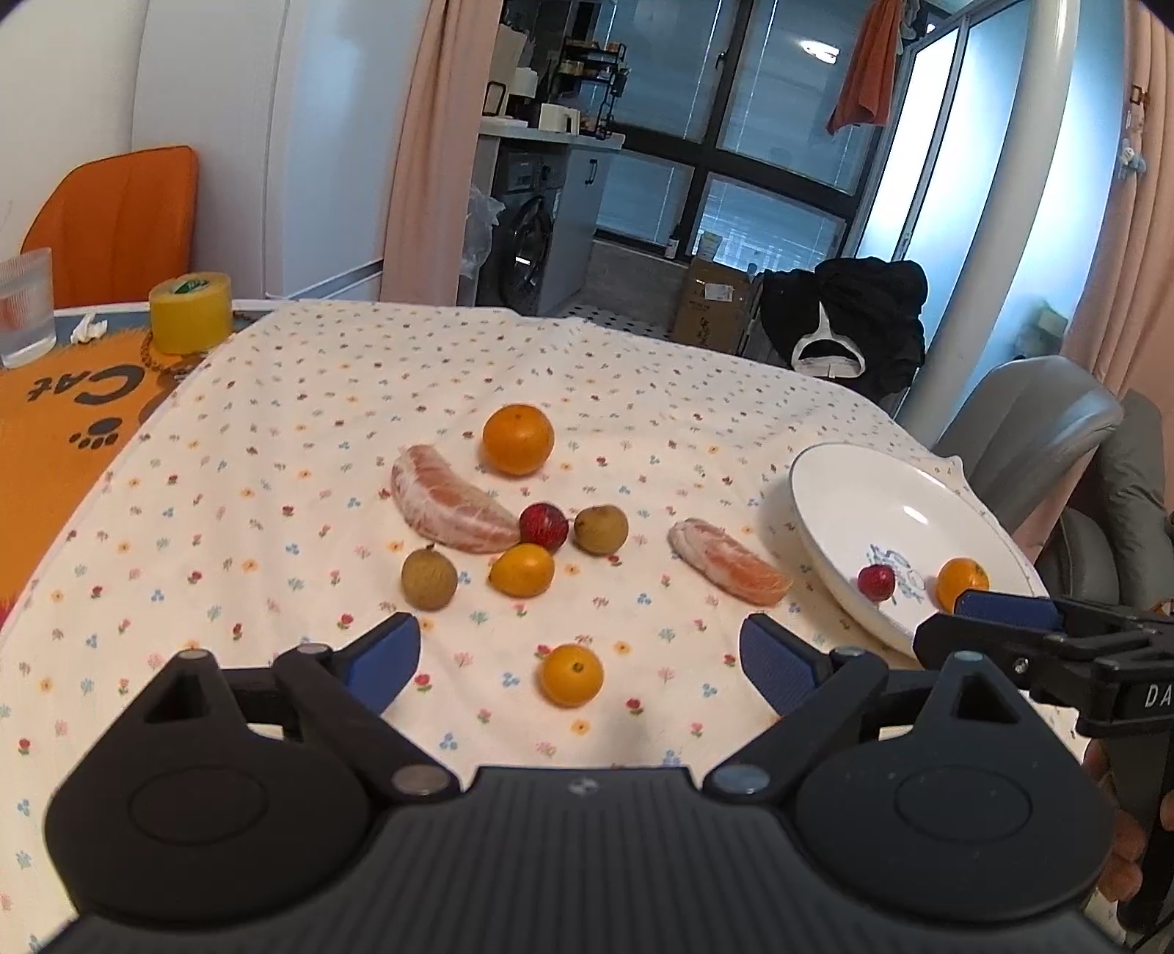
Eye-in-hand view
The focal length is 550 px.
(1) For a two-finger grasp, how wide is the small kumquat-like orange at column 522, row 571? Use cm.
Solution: 2.7 centimeters
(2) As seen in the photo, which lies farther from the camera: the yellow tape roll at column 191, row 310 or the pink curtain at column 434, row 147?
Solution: the pink curtain
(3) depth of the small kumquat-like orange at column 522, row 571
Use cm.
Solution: 24.6 centimeters
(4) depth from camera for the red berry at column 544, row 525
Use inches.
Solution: 10.6 inches
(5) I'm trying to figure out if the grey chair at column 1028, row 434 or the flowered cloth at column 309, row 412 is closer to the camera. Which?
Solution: the flowered cloth
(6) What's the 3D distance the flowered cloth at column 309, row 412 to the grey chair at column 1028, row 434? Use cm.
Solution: 128.2 centimeters
